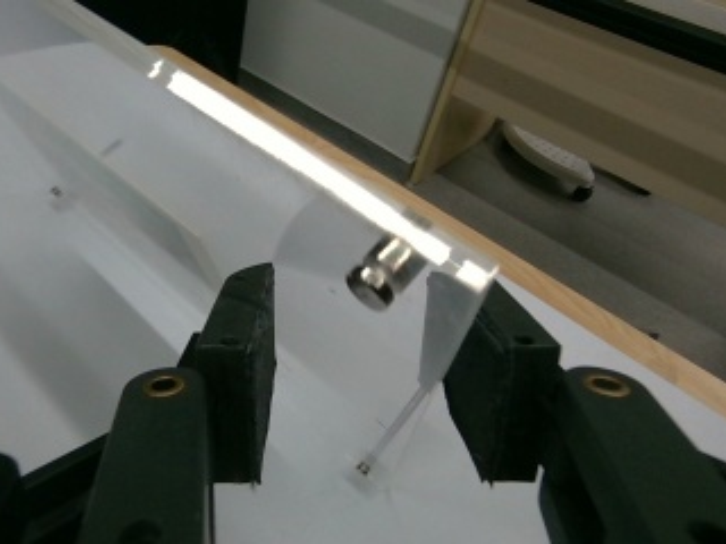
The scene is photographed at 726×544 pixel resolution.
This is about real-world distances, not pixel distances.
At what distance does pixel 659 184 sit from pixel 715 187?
108 millimetres

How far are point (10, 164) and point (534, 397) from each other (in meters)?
0.452

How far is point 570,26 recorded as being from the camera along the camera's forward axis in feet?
3.987

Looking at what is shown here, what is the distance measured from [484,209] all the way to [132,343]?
144.9cm

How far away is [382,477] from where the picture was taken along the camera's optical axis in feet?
0.896

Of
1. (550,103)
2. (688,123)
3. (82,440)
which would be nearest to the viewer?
(82,440)

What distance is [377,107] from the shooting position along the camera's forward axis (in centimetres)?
158.4

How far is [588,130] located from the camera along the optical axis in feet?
4.242

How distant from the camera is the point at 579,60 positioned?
1.235m

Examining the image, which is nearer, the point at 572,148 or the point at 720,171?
the point at 720,171

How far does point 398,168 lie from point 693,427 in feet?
4.424

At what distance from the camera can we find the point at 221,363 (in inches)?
2.81

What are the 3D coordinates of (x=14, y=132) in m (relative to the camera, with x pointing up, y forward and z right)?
(0.125, 0.409, -0.312)

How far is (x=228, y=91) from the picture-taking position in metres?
0.567

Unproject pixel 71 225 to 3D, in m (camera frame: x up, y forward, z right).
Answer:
(0.035, 0.347, -0.218)

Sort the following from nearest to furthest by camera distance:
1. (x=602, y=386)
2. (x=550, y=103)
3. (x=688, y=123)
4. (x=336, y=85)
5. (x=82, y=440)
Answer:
(x=602, y=386) → (x=82, y=440) → (x=688, y=123) → (x=550, y=103) → (x=336, y=85)

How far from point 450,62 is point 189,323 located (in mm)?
1286

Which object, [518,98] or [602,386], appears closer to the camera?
[602,386]

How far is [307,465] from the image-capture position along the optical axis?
267 millimetres

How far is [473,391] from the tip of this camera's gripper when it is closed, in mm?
34

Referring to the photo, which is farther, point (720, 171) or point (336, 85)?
point (336, 85)

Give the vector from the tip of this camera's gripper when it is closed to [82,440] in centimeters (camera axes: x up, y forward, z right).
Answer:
(-8.0, 13.1, -14.4)

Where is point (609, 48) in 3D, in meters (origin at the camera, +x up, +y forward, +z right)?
(0.515, 1.191, 0.563)

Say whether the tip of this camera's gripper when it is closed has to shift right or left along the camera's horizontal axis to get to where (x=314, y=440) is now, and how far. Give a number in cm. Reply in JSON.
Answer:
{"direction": "left", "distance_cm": 2.6}

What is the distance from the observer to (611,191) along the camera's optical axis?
1.907 meters

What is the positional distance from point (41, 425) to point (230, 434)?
23.1 cm

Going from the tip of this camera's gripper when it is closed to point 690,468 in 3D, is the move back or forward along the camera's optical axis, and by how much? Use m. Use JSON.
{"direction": "back", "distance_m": 0.055}
